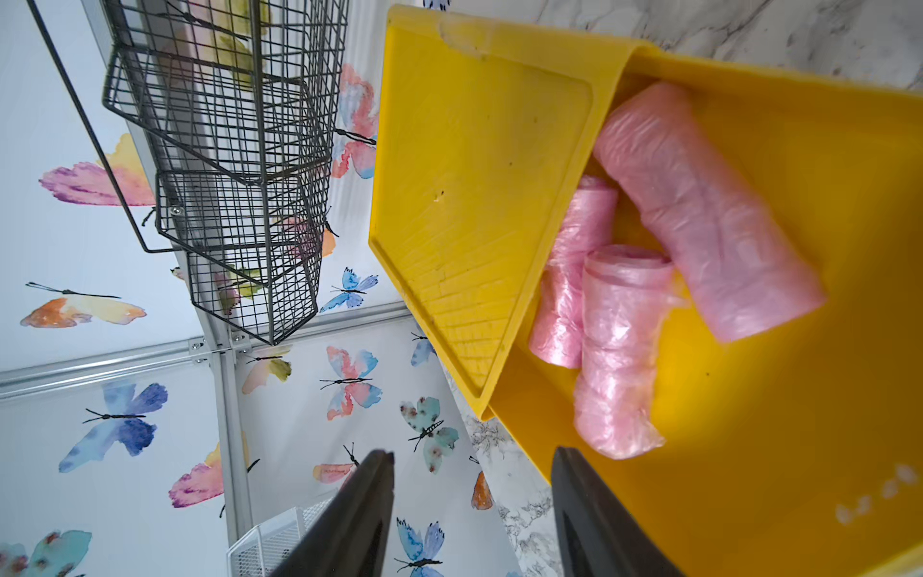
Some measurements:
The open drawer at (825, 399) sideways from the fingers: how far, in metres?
0.145 m right
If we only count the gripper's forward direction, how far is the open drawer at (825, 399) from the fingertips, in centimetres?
around 3.6 cm
